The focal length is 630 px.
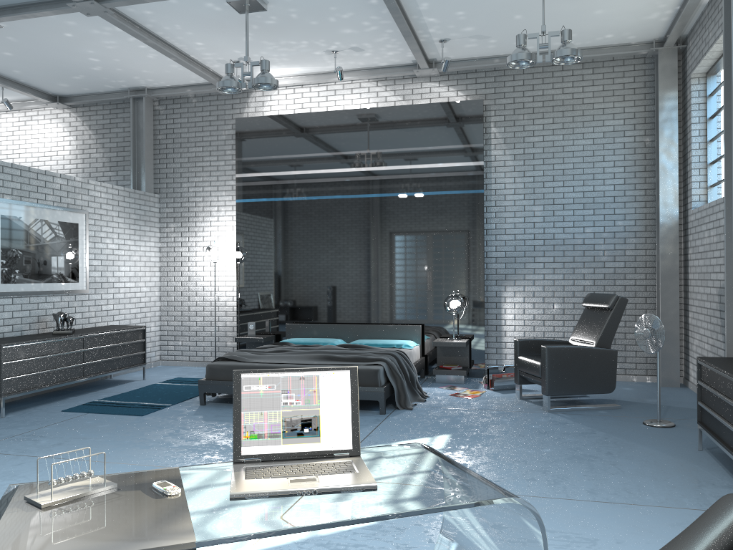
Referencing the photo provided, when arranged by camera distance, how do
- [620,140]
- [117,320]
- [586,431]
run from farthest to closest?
[117,320] > [620,140] > [586,431]

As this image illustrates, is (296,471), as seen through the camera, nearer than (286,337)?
Yes

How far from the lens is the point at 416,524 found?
3.28 m

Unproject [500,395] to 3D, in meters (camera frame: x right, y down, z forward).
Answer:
(1.44, 1.29, 6.80)

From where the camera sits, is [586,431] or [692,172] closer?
[586,431]

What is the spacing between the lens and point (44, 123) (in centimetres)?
982

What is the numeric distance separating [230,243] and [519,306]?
408 centimetres

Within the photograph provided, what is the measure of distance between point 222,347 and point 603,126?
19.2ft

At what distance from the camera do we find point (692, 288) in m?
7.03

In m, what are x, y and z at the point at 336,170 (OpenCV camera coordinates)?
(-0.40, -1.40, 8.45)

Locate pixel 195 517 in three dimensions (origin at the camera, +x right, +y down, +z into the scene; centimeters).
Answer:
(-41, 57, 150)

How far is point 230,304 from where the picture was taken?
9.01 meters

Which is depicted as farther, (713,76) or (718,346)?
(713,76)

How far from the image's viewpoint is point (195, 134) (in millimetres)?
9155

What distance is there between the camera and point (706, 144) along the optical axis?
6.99m

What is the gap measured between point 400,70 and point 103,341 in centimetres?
492

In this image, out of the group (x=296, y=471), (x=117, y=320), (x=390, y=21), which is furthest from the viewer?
(x=117, y=320)

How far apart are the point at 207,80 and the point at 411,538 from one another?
6923mm

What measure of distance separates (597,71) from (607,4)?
1452 mm

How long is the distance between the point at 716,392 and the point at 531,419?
1.79 metres

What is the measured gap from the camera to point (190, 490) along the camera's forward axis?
1.69 m

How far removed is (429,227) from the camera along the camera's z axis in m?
8.13

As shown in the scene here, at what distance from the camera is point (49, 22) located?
6.74 metres
